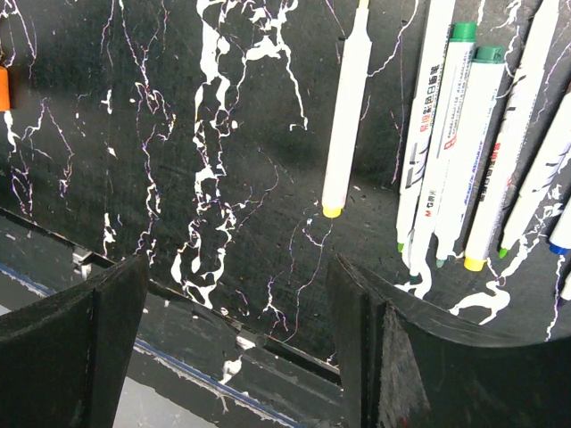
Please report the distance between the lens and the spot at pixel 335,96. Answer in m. 0.203 m.
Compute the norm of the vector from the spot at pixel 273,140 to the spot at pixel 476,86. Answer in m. 0.104 m.
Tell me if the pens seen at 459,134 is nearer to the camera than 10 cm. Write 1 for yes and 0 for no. 0
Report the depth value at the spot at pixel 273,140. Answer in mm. 224 mm.
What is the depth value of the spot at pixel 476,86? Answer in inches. 6.9 in.
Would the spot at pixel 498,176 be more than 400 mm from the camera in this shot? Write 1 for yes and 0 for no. 0
